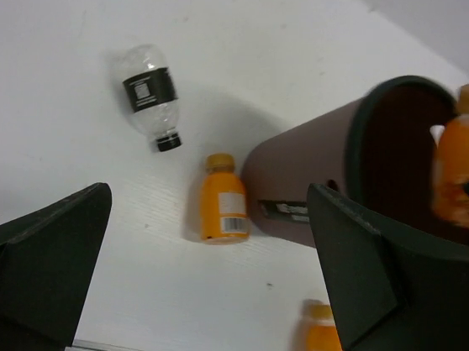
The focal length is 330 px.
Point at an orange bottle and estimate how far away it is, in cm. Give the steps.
Position in the image: (223, 201)
Endpoints: (200, 199), (245, 198)
Apparent size = √((245 - 200)² + (199 - 198)²) = 45 px
Real size ≈ 5.7 cm
Depth = focal length × real size / apparent size = 330 × 5.7 / 45 = 41.8 cm
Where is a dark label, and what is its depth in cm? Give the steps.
Position in the image: (150, 88)
Endpoints: (129, 95), (172, 82)
Apparent size = √((172 - 129)² + (95 - 82)²) = 45 px
Real size ≈ 5.6 cm
Depth = focal length × real size / apparent size = 330 × 5.6 / 45 = 41.1 cm
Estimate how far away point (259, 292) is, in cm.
47.9
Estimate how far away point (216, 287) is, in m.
0.46
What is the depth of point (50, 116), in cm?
40.3
